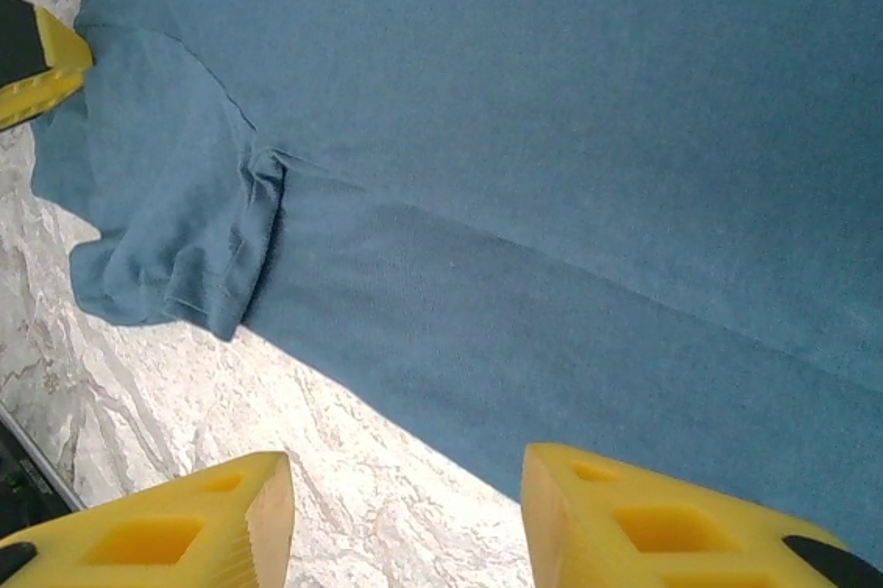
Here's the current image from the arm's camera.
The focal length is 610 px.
<question>Where does the cloth located at <528, 147> sit, left or right, with respect to the gripper?</question>
<answer>right</answer>
<question>the depth at the cloth located at <528, 147>, in centimeters? A rough figure will do.</question>
<answer>20</answer>
